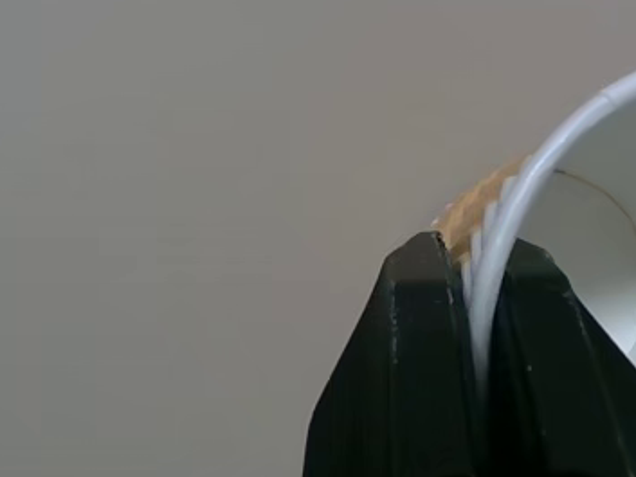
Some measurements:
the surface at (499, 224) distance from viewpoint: 73 mm.
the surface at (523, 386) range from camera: 62 mm.
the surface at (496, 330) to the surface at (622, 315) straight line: 89 mm.
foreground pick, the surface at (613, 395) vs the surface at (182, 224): The surface at (613, 395).
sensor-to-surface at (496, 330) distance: 69 mm.
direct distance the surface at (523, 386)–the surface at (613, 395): 8 mm.
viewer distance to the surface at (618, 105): 70 mm.
